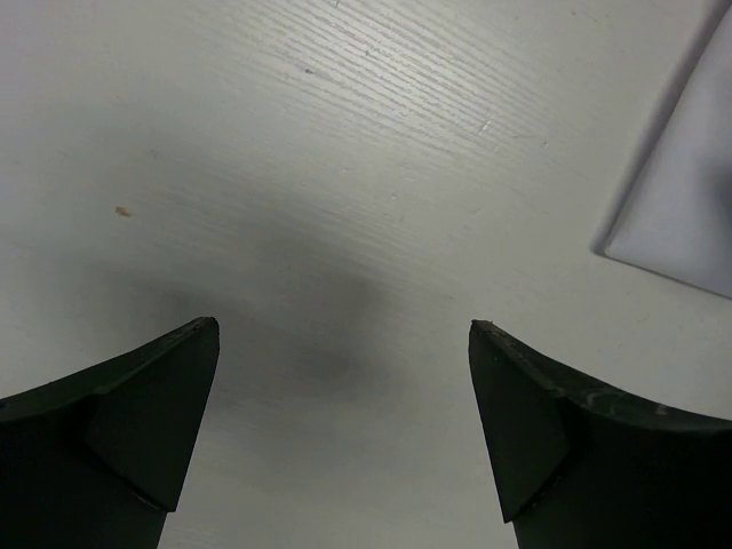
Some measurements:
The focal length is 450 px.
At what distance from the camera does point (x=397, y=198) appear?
roughly 20.7 centimeters
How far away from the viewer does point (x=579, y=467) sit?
roughly 7.4 centimeters
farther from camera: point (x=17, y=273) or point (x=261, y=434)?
point (x=261, y=434)
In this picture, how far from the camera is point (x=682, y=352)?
roughly 25.0 centimeters
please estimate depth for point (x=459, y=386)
roughly 24.1 centimeters
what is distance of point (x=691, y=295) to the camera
roughly 23.9 centimeters
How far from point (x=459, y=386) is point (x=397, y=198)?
roughly 10.7 centimeters
